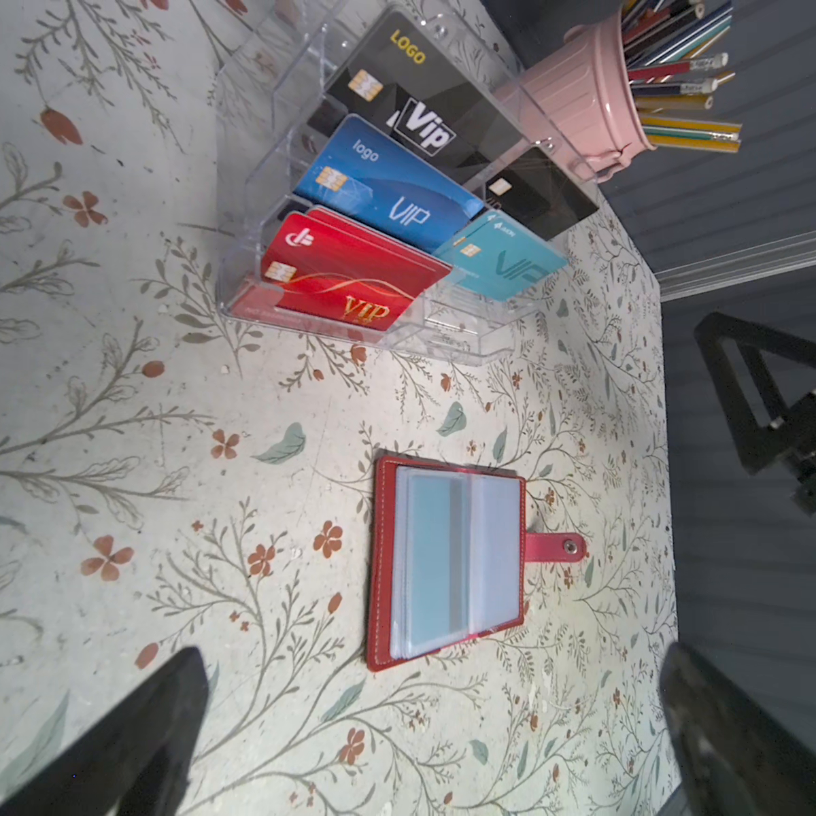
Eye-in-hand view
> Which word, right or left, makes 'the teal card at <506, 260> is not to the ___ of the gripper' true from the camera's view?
left
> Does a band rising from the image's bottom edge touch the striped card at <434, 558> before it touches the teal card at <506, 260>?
yes
